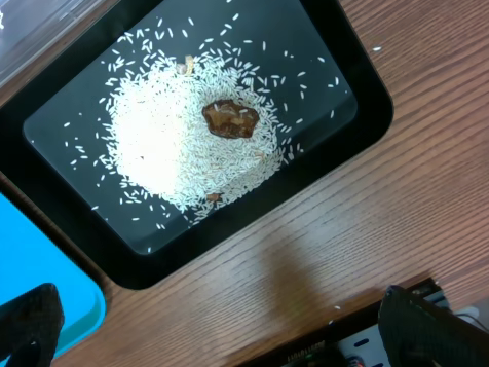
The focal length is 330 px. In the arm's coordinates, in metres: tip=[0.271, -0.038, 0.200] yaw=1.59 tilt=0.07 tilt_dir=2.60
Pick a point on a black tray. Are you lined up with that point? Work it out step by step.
Black tray: pixel (24, 131)
Where the gripper would land: (212, 134)
Error right in the image ~ -0.162 m
Error up in the image ~ 0.002 m
Image right, in the arm's axes = (cos(yaw), sin(yaw)) = (cos(1.59), sin(1.59)) = (-0.019, 1.000)
Image up, in the arm's axes = (-sin(yaw), cos(yaw)) = (-1.000, -0.019)
Move = error right * image right + error up * image up = -0.162 * (-0.019, 1.000) + 0.002 * (-1.000, -0.019) = (0.001, -0.162) m
New position = tip + move = (0.271, -0.038) + (0.001, -0.162) = (0.272, -0.200) m
Distance to move = sqrt(0.001**2 + (-0.162)**2) = 0.162 m
Lined up (within 0.02 m)? 0.162 >= 0.02, so no
